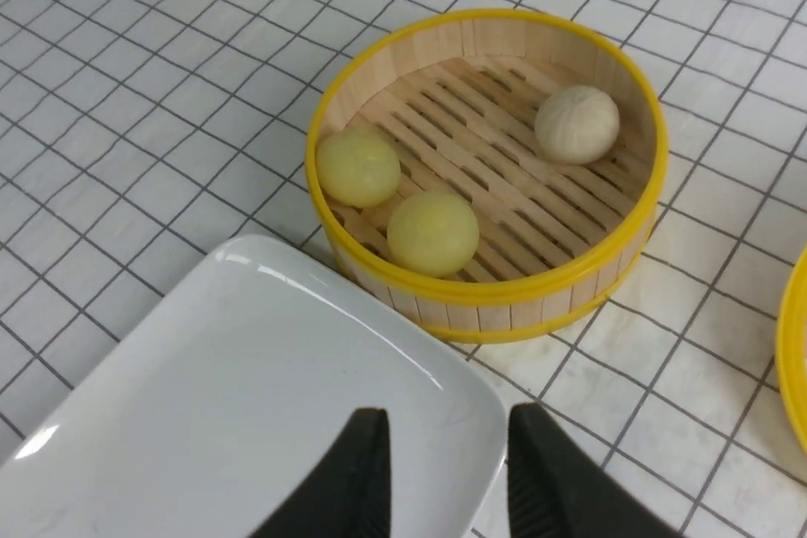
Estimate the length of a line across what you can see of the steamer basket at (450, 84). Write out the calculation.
Actual size ≈ 23.1 cm
Opposite edges: (342, 71), (634, 261)
Size in the image = √((634 - 342)² + (261 - 71)²) = 348 px
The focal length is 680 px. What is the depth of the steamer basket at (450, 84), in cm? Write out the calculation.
Distance = focal length × actual size / size in the image = 680 × 23.1 / 348 = 45.1 cm
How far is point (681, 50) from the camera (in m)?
0.520
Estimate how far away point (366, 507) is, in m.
0.087
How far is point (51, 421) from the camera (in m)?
0.415
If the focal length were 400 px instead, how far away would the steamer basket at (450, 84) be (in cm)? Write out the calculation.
Distance = focal length × actual size / size in the image = 400 × 23.1 / 348 = 26.6 cm
